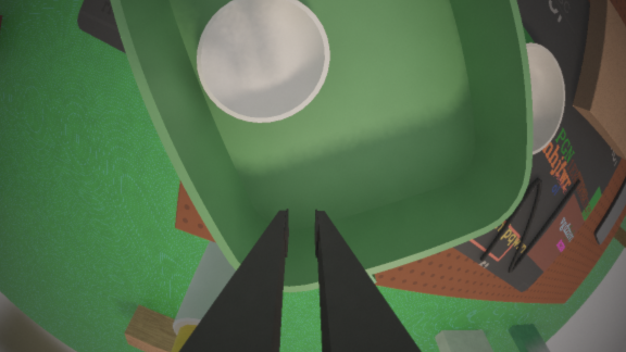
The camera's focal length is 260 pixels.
Please compute the straight-line distance between the bowl located at <263, 57> and the bin located at <375, 127>.
=> About 0.094 m.
farther from camera: the bowl located at <263, 57> than the spot at <78, 206>? Reply YES or NO.
=> NO.
Between the spot at <199, 143> and the spot at <59, 279>, which is further from where the shot was taken?
=> The spot at <59, 279>.
Depth reading at the bin located at <375, 127>?
=> About 0.187 m.
How far into the scene is the spot at <267, 5>, counting from the camera?
=> About 0.138 m.
For this image, is the spot at <241, 248> less than 0.23 m away from the camera? Reply YES or NO.
=> YES.
